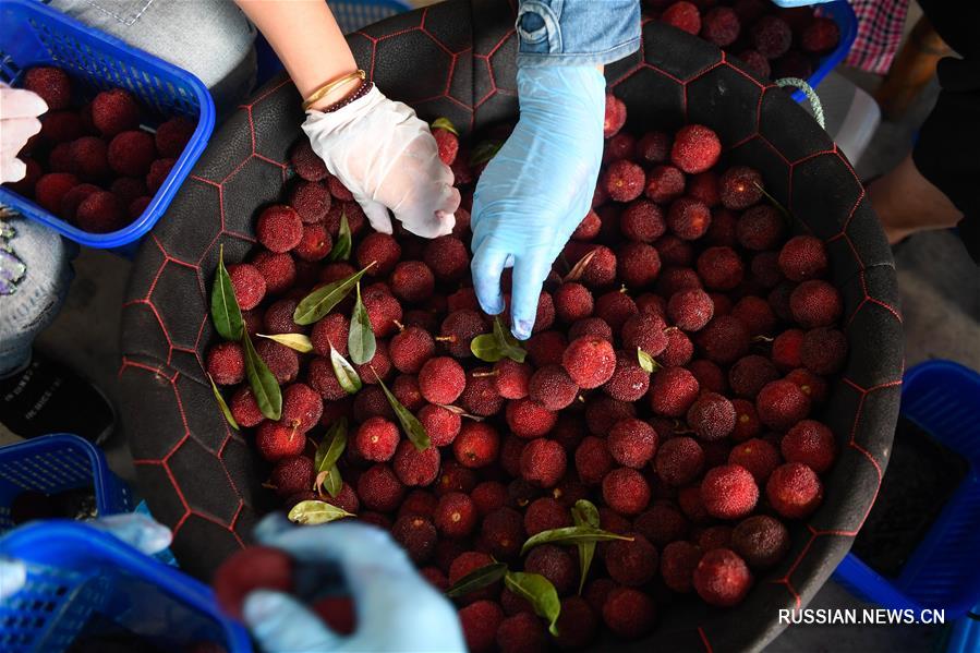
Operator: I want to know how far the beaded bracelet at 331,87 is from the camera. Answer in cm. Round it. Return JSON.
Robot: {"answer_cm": 67}
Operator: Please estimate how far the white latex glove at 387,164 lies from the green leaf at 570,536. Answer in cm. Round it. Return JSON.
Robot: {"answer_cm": 26}
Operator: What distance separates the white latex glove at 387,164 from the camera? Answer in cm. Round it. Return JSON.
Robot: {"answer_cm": 69}
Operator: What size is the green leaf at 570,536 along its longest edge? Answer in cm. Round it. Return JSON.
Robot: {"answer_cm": 6}
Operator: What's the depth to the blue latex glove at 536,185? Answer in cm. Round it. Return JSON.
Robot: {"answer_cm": 66}
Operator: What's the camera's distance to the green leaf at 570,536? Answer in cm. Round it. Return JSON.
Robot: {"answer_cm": 61}
